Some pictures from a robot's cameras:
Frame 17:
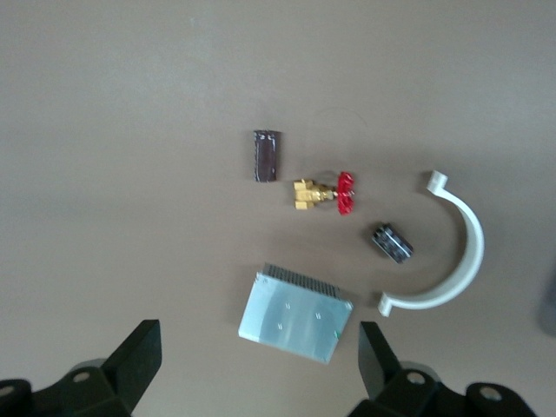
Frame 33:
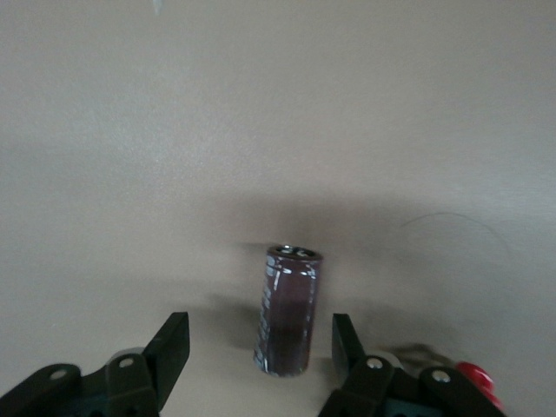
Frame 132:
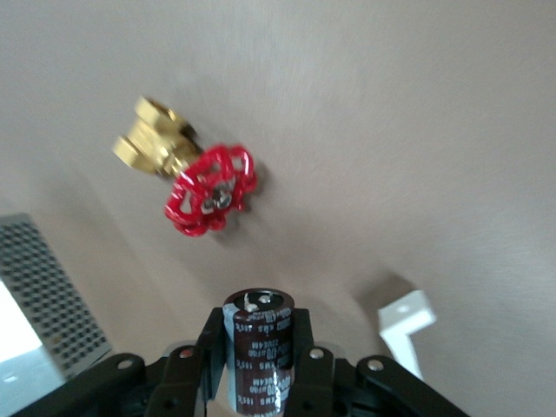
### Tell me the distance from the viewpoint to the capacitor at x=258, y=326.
13.1 centimetres

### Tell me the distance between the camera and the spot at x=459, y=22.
15.8 centimetres

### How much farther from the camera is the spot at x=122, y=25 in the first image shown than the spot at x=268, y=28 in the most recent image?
22.2 centimetres

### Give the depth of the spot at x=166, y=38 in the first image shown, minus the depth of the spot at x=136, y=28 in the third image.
21.1 centimetres

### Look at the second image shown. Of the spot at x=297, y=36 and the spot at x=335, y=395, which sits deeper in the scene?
The spot at x=297, y=36

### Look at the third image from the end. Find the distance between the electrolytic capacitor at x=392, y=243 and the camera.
41.9 centimetres

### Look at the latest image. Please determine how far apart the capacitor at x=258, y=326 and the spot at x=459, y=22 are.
16.6 centimetres

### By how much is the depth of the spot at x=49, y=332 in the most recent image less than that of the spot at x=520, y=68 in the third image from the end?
18.8 centimetres

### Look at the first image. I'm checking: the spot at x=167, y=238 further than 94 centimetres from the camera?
No

